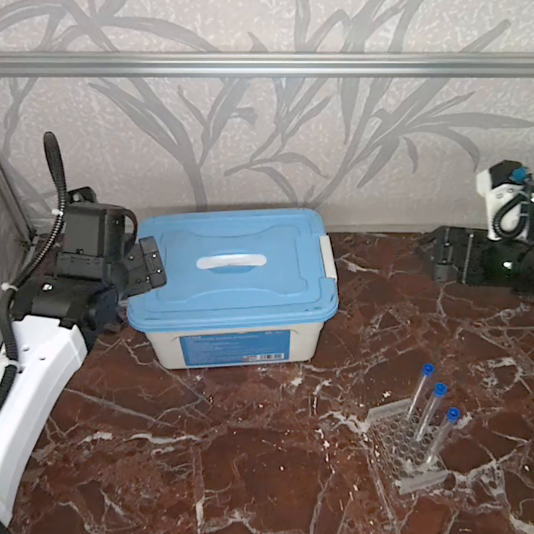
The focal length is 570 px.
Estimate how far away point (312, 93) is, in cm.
103.4
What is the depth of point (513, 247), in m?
0.64
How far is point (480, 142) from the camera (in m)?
1.12
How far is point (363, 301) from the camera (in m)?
1.12
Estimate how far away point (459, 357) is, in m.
1.04
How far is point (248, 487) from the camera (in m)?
0.89
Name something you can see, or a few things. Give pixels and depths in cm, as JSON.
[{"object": "clear acrylic test tube rack", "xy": [417, 465], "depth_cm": 89.9}]
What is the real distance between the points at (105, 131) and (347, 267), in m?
0.55
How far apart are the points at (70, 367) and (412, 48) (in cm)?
77.6
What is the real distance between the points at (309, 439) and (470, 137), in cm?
65.7
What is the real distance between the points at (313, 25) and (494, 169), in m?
0.44
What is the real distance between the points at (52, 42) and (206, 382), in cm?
63.3
